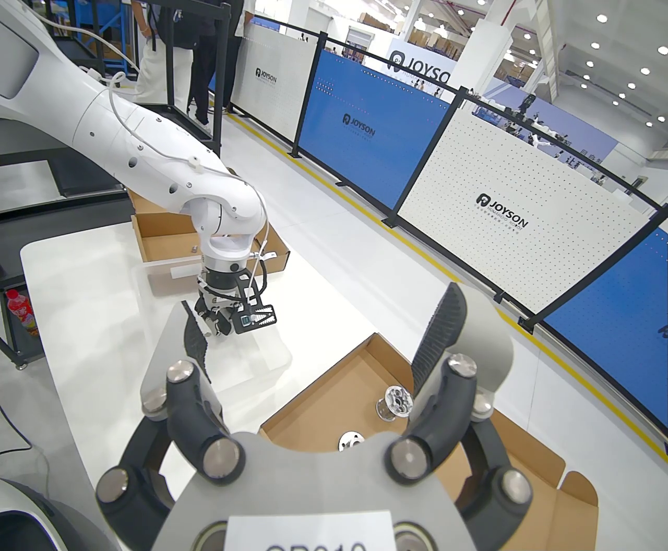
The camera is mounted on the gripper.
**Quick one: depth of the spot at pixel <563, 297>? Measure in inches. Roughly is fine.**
61

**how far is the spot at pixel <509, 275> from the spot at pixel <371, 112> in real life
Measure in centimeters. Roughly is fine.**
165

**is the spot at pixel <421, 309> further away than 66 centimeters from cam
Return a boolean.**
True

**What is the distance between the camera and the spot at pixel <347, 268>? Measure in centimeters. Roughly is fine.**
170

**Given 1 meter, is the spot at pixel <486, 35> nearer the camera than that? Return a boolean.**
False

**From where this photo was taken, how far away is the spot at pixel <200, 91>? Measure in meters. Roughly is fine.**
2.31

